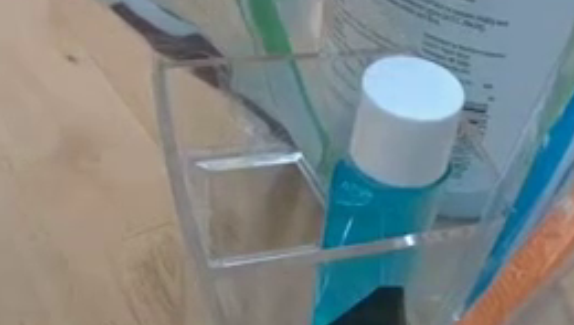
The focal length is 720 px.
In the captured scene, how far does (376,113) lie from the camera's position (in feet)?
0.48

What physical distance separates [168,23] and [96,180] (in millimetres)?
123

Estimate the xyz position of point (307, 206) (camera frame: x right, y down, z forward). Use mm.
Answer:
(8, 16, 257)

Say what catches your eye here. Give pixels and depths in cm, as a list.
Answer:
- teal white-capped tube (387, 189): 15.5 cm
- orange-handled brush (539, 246): 12.6 cm

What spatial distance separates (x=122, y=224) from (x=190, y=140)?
4.7 cm

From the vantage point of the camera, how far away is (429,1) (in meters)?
0.20

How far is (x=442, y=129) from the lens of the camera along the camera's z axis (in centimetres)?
14.5

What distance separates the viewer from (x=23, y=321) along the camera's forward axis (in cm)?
22.0

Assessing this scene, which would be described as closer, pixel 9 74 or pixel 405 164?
pixel 405 164

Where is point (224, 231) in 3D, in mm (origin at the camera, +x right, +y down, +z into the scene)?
(-20, 23, 249)

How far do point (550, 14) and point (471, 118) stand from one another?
0.139ft

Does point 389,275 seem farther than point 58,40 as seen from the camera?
No

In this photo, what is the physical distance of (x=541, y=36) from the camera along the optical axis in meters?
0.20

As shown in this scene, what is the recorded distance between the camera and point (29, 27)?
33.5cm

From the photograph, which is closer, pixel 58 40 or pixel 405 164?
pixel 405 164

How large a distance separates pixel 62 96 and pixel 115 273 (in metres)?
0.10

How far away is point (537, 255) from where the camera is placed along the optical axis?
0.13 meters

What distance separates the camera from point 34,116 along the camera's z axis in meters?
0.29
